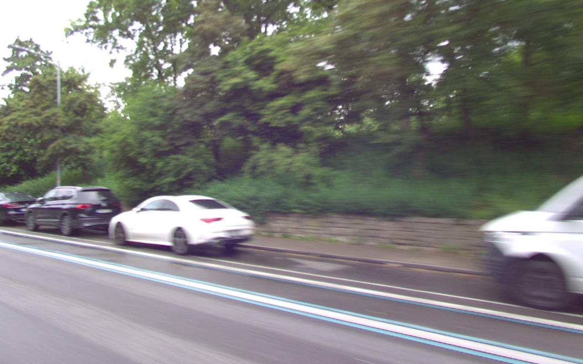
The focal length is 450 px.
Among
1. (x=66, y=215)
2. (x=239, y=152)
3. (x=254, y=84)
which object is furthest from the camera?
(x=239, y=152)

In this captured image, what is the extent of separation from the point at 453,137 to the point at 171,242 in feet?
33.2

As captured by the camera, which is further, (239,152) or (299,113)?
(239,152)

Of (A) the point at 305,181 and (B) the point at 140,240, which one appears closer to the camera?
(B) the point at 140,240

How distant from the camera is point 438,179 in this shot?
12.5 meters

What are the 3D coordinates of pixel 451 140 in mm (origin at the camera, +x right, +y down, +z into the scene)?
(5218, -1325, 15242)

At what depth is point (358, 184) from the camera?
45.1ft

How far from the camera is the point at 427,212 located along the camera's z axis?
11.6 metres

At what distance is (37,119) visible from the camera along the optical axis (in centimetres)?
2173

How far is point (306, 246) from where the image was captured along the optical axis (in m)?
12.0

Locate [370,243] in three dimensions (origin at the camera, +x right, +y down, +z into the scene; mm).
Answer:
(2097, 1599, 12364)

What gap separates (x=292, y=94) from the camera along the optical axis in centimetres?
1793

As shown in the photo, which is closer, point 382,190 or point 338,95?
point 382,190

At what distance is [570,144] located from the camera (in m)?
12.6

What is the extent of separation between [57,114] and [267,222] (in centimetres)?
1379

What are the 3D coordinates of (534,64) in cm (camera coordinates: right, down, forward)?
(776, -365, 1502)

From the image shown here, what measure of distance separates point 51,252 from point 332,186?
822 cm

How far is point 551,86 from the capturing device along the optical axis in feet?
41.3

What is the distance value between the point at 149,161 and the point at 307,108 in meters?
6.31

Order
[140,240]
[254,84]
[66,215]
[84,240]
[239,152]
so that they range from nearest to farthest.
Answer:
1. [140,240]
2. [84,240]
3. [66,215]
4. [254,84]
5. [239,152]

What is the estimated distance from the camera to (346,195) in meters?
13.0

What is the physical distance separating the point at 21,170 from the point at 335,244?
25125mm

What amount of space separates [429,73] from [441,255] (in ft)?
13.7
